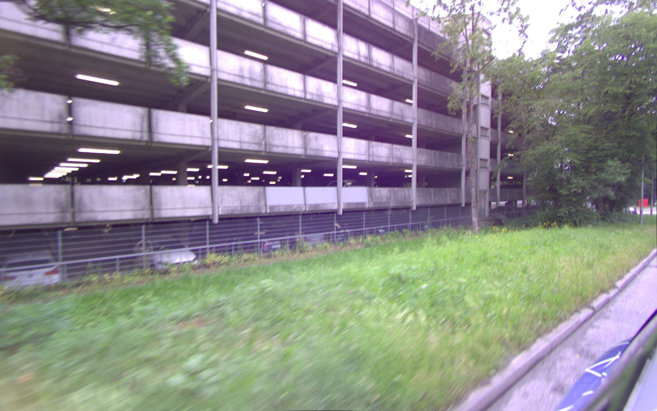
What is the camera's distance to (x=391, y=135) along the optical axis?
30.1m

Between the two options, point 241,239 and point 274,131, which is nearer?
point 241,239

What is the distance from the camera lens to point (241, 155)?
688 inches

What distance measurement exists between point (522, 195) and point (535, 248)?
111 feet

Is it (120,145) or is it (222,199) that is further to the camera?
(222,199)

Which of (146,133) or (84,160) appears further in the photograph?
(84,160)

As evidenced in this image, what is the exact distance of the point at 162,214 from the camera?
13.3 m

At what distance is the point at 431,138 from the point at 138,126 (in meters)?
25.5

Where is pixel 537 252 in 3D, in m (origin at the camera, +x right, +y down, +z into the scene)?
(5.34, 1.23, 8.51)

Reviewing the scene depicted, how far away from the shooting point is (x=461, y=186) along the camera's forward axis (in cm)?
3353

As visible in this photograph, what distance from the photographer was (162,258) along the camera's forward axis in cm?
1329

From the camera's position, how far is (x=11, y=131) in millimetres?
10469

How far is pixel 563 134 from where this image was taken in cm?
2195

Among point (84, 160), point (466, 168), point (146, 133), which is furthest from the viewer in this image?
point (466, 168)

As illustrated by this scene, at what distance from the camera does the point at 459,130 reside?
2860 cm

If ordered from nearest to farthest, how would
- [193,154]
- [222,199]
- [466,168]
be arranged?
[222,199] → [193,154] → [466,168]

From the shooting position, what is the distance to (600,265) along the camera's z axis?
278 inches

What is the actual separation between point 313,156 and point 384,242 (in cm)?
618

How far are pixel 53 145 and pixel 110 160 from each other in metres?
6.09

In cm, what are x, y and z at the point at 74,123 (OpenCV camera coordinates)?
(-834, -252, 1137)

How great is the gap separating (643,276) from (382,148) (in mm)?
15773

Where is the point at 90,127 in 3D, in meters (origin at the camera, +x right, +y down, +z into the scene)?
(-8.01, -2.43, 11.66)

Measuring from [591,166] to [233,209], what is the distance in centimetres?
2172
